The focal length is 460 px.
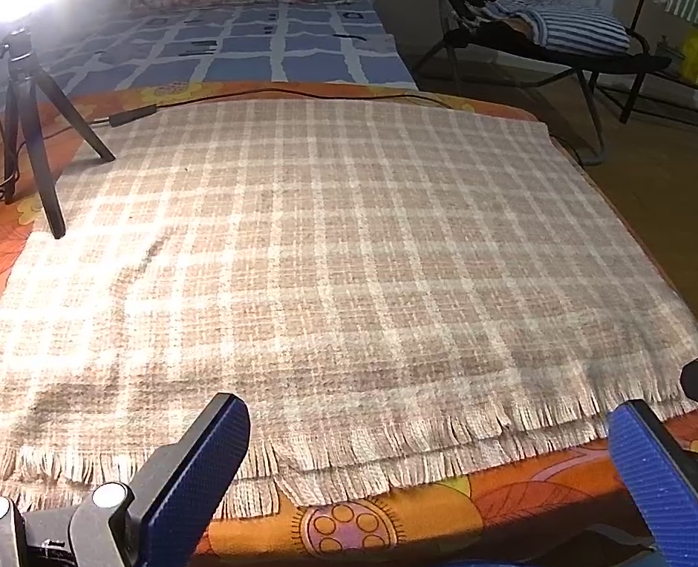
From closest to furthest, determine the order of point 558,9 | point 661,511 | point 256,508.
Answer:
point 661,511 < point 256,508 < point 558,9

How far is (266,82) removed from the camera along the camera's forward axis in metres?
0.67

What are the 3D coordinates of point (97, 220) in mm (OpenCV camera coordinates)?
(-251, -59, 401)

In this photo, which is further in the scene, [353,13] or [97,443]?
[353,13]

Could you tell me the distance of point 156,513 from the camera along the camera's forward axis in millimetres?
71

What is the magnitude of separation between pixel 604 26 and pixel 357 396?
4.079 feet

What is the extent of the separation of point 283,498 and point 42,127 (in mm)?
619

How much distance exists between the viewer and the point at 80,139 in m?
0.51

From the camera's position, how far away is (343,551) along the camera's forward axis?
0.757 feet

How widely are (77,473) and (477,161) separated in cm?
52.3

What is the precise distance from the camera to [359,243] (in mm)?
402

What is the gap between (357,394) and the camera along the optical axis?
0.980 ft

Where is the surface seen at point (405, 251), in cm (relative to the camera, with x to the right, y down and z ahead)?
(4.9, -2.8, 40.0)

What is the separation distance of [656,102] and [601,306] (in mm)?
2137

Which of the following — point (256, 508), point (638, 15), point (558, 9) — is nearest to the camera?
point (256, 508)

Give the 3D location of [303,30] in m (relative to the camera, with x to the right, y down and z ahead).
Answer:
(-0.131, -0.607, 0.988)

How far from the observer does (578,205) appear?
0.49 m

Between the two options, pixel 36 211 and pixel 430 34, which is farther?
pixel 430 34

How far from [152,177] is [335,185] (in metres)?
0.20

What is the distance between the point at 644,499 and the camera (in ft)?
0.27

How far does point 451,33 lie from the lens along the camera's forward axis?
1.14 meters

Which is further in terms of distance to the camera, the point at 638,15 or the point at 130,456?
the point at 638,15

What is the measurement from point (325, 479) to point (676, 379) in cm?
30.7
